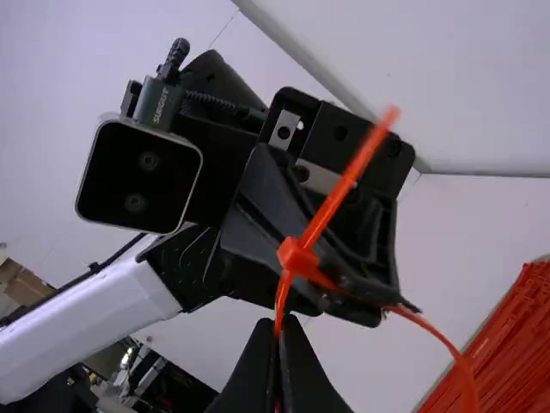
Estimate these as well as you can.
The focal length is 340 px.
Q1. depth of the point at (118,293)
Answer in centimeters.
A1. The range from the camera to the point at (118,293) is 24.8 cm.

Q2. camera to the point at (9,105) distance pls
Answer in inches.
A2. Along the camera's viewing axis, the point at (9,105) is 27.9 in out.

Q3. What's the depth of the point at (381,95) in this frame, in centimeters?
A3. The camera is separated from the point at (381,95) by 74.7 cm.

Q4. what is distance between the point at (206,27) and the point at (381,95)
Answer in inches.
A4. The real-world distance between the point at (206,27) and the point at (381,95) is approximately 16.6 in.

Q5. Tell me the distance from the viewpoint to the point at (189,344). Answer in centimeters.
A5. In camera coordinates, the point at (189,344) has a depth of 83.6 cm.

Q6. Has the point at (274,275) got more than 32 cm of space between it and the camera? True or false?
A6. False

